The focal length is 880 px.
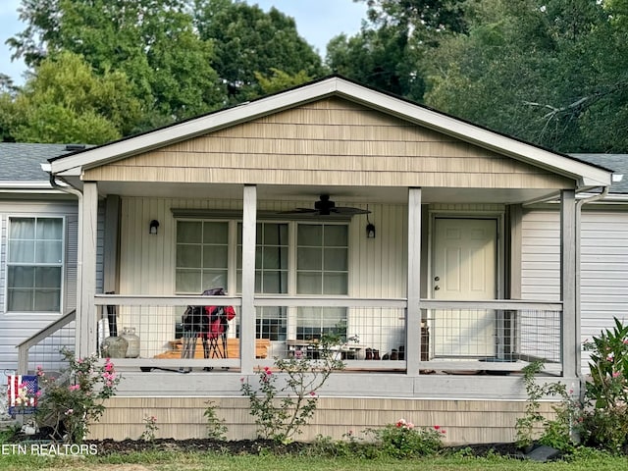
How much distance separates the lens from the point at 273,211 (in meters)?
12.4

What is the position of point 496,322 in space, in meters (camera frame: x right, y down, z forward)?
(2.53, 1.21, 12.27)

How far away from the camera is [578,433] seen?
30.9 feet

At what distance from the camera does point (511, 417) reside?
9.56 metres

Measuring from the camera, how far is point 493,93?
1080 inches

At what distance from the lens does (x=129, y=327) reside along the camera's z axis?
38.3 ft

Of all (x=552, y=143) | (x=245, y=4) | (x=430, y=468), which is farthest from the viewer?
(x=245, y=4)

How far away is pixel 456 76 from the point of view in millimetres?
32250

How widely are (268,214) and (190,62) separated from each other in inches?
1095

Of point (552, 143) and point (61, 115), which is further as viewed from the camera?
point (61, 115)

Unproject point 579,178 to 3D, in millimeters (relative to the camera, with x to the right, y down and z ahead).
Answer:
(2888, -625, 9617)

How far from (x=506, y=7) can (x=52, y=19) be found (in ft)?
74.4

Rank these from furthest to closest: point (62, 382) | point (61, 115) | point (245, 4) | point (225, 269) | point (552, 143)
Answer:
point (245, 4) → point (61, 115) → point (552, 143) → point (225, 269) → point (62, 382)

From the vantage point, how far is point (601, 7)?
80.1ft

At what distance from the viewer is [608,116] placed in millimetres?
22859

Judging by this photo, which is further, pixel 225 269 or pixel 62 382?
pixel 225 269

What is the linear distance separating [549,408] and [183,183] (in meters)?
4.66

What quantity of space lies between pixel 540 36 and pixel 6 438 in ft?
73.1

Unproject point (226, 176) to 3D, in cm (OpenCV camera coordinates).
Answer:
(-96, -65, 962)

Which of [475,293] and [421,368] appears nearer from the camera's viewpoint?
[421,368]

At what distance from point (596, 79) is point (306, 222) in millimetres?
14032

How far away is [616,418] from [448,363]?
1.81 metres

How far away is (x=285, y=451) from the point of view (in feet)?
29.6
